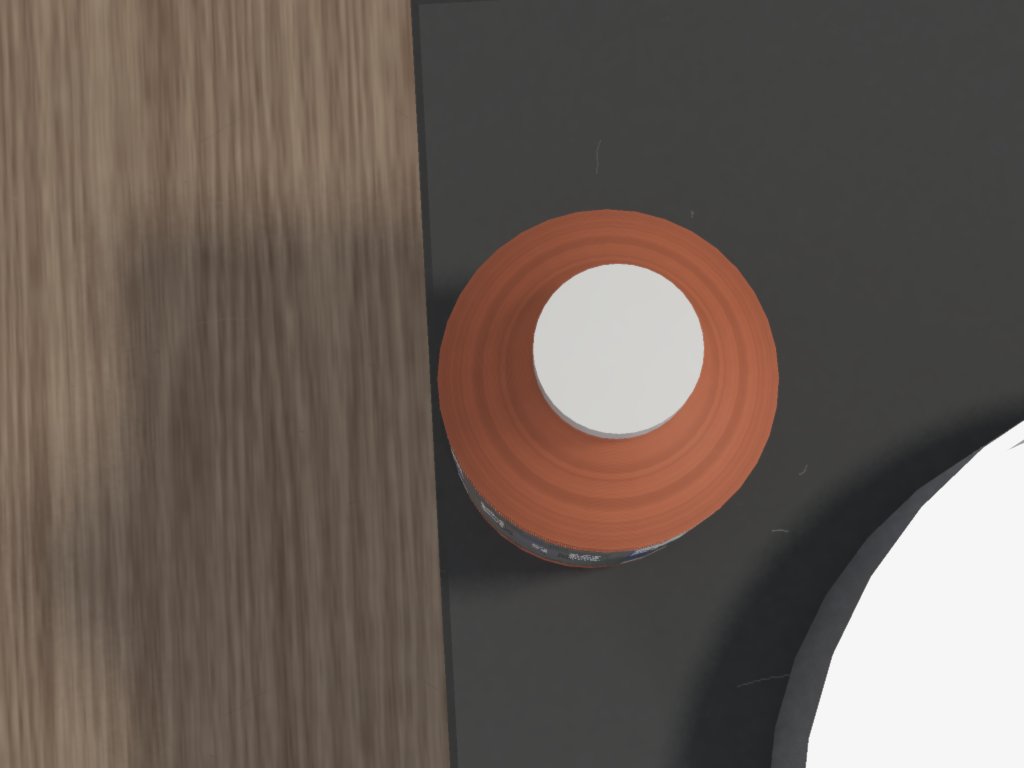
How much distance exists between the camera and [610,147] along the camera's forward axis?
743 mm

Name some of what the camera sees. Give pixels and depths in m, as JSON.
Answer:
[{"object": "bottle", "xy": [605, 386], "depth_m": 0.540}]

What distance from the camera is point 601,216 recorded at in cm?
59.9

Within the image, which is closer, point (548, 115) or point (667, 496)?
point (667, 496)

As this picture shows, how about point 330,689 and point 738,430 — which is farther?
point 330,689

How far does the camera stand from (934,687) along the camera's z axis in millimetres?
726

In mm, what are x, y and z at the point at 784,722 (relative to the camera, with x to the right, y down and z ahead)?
(62, 77, 702)

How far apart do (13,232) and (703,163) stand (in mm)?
821

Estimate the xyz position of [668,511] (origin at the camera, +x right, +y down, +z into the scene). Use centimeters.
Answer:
(3.0, 2.4, 58.9)

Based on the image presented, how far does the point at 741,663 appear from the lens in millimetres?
732

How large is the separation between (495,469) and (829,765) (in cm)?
17.3

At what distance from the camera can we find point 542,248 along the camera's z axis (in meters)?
0.590

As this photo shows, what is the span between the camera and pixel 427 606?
1.494 meters

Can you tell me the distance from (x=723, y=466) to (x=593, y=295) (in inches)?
2.46

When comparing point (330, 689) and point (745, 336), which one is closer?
point (745, 336)

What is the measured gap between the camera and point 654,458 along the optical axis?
1.873ft

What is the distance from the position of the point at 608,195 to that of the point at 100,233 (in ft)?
2.628

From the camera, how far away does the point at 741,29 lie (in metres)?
0.745
